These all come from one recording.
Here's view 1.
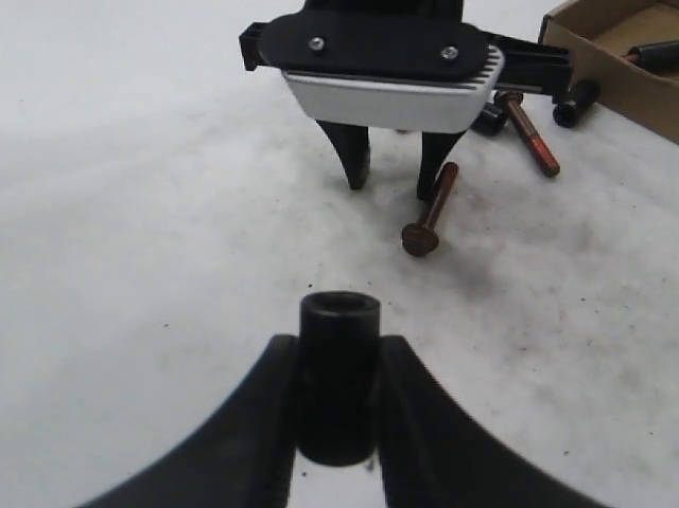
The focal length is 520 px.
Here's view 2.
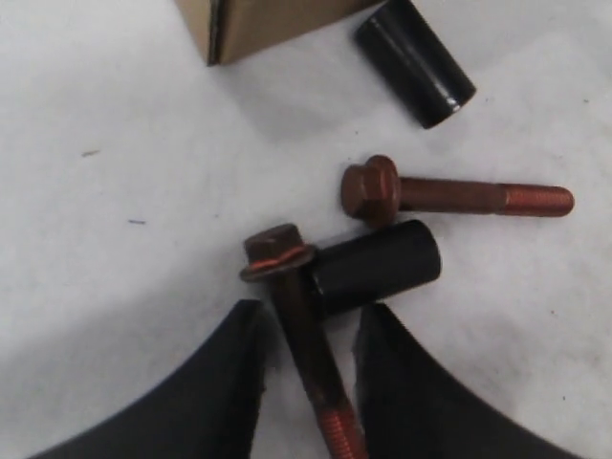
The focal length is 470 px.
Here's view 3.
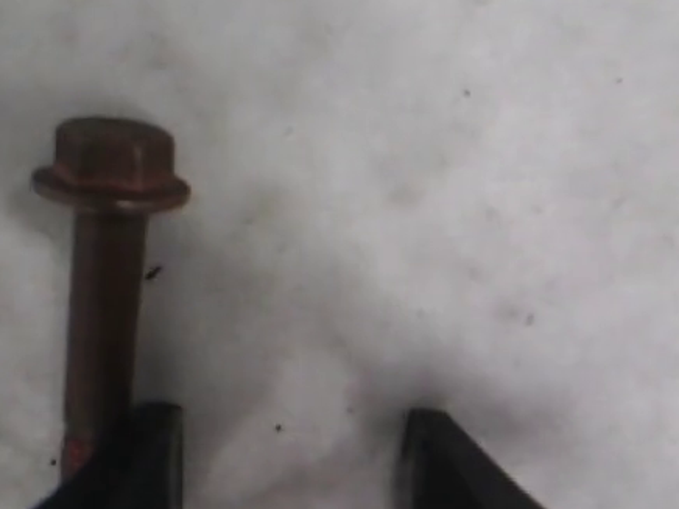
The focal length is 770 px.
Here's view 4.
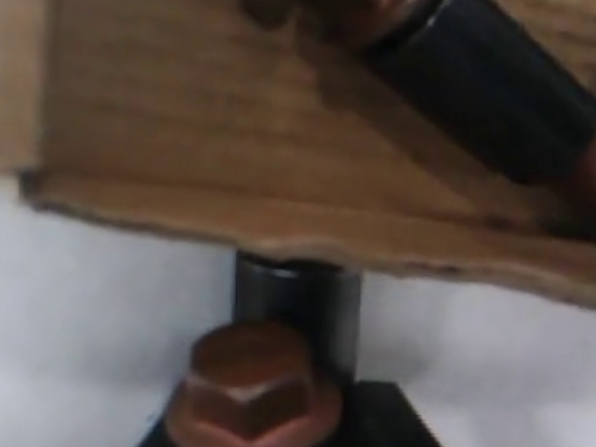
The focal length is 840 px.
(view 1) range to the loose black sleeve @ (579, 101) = 34.1cm
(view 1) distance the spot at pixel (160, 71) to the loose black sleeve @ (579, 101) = 30.8cm
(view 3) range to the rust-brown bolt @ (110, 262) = 10.3cm
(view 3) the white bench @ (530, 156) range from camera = 11.3cm
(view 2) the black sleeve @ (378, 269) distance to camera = 11.9cm
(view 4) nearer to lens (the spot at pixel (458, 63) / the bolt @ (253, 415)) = The bolt @ (253, 415)
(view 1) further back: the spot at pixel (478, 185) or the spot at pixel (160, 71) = The spot at pixel (160, 71)
